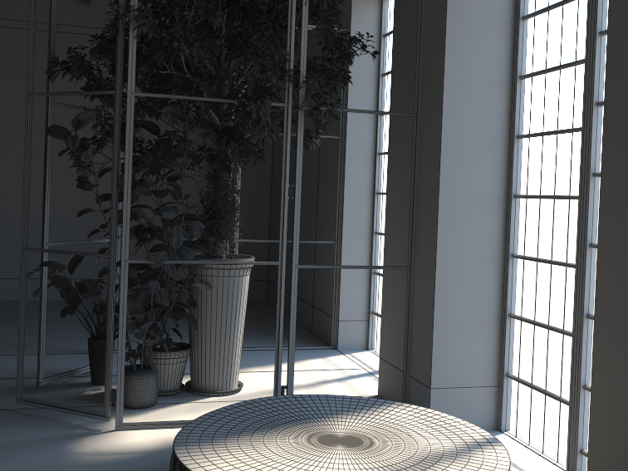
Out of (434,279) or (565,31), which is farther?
(434,279)

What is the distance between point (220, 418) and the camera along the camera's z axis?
4.13 m

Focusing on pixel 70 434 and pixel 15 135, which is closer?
pixel 70 434

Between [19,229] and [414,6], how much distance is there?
6902 millimetres

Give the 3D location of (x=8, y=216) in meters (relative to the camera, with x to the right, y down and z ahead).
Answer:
(-4.21, -0.27, 10.15)

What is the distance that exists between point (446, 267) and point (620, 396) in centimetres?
197

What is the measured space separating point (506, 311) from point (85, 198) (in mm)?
6995

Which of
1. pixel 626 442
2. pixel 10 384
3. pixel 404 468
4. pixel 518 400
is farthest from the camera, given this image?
pixel 10 384

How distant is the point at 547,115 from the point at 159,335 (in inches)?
128

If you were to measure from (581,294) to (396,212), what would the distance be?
1.77 m

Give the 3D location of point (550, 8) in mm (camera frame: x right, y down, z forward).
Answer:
(1560, -1497, 4814)

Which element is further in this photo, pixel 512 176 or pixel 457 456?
pixel 512 176

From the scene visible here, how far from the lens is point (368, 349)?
791cm

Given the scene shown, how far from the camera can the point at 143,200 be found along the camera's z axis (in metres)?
6.36

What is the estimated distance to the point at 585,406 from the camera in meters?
4.44

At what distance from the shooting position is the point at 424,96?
536 cm

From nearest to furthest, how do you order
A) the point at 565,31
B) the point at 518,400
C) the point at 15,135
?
1. the point at 565,31
2. the point at 518,400
3. the point at 15,135

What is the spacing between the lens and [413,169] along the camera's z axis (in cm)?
545

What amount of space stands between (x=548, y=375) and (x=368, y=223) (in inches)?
132

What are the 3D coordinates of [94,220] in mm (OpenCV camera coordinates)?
(-3123, -214, 10464)

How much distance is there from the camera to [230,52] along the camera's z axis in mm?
6056

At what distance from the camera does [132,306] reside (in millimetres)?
10153

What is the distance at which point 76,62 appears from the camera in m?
5.43
